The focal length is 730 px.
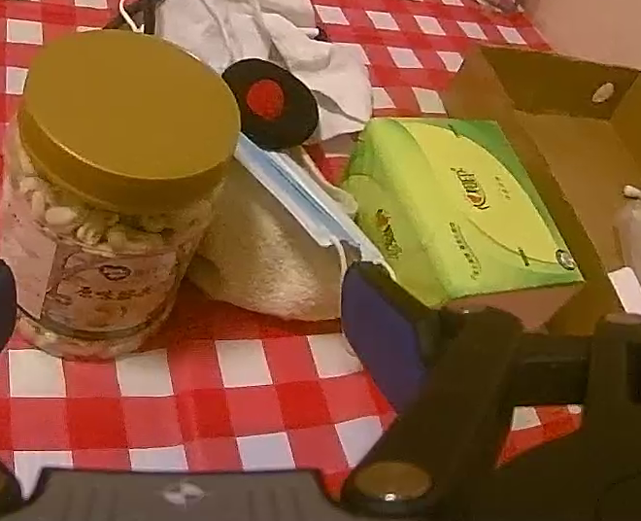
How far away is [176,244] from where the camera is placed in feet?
0.997

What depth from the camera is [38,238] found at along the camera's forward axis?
0.292 meters

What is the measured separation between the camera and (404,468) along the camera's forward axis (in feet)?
0.227

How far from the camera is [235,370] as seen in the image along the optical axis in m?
0.382

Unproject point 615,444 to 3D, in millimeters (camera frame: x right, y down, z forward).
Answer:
(31, 20, 70)

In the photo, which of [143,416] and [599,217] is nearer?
[143,416]

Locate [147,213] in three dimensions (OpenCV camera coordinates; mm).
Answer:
(-68, -18, 280)

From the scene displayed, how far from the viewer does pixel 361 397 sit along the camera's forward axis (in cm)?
40.0

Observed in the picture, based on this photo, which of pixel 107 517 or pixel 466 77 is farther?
pixel 466 77

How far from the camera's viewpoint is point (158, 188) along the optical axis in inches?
10.64

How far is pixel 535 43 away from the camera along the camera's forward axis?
730 millimetres

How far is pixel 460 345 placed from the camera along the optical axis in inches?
3.81

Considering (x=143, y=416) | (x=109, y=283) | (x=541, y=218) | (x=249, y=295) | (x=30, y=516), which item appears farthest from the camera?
(x=541, y=218)

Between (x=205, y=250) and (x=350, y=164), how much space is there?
11.9 centimetres

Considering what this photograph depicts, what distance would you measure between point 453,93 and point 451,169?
198 millimetres

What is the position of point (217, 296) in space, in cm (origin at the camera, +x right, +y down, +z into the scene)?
(-5.5, 2.0, 38.7)

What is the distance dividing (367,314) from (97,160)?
0.163m

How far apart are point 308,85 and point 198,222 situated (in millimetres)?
219

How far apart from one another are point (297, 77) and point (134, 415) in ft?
0.856

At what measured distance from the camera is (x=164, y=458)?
340 mm

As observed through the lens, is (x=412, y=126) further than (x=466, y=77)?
No

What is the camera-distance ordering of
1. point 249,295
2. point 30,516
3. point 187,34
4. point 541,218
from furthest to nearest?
point 187,34 > point 541,218 > point 249,295 > point 30,516

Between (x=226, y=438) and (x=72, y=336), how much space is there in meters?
0.092
